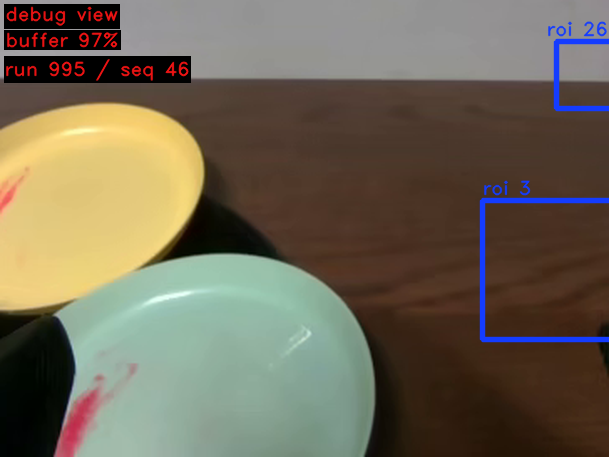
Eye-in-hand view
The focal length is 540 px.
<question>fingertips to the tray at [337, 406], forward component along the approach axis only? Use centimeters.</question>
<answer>approx. 9.7 centimeters</answer>
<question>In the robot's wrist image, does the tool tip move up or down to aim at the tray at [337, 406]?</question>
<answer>down</answer>
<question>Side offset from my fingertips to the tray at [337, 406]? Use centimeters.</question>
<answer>0.6 centimeters right</answer>
